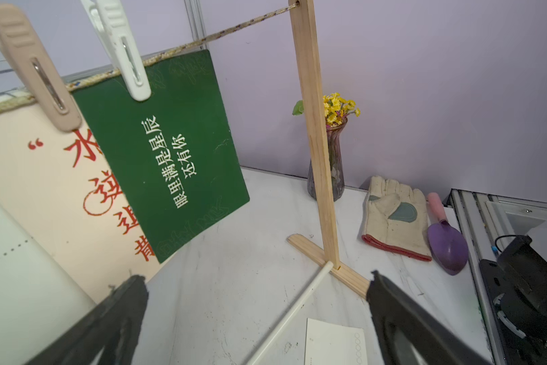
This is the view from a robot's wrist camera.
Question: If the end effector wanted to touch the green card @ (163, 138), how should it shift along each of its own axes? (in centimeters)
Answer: Move the gripper 8 cm to the left, 2 cm up and 10 cm forward.

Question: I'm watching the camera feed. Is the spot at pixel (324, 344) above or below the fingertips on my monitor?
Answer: The spot at pixel (324, 344) appears below the fingertips in the photo.

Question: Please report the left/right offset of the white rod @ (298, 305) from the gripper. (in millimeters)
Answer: 68 mm to the right or so.

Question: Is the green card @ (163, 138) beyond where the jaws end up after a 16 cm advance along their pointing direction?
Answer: no

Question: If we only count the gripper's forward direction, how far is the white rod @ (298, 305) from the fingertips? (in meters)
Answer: About 0.19 m along the axis.

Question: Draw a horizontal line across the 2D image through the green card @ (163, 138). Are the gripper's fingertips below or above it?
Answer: The gripper's fingertips appear below the green card @ (163, 138) in the 2D image.

